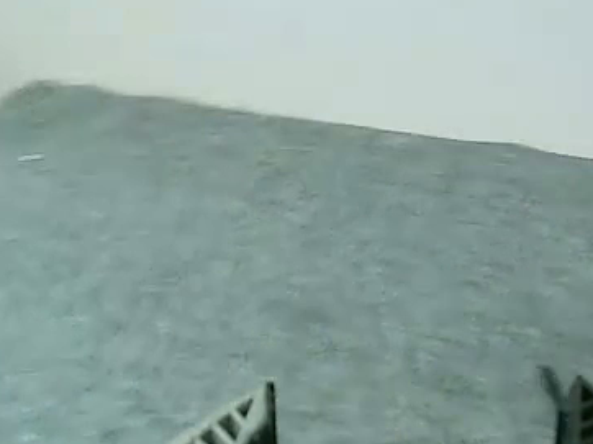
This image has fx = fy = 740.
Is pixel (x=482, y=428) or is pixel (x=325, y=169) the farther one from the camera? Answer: Pixel (x=325, y=169).
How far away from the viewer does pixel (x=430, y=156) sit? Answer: ~0.460 metres.
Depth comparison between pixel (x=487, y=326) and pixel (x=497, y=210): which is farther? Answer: Pixel (x=497, y=210).
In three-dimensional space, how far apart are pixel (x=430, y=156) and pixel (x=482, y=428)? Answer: ~0.213 metres.
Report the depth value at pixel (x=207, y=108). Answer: ~0.534 metres.
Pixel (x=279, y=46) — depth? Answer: ~0.496 metres.
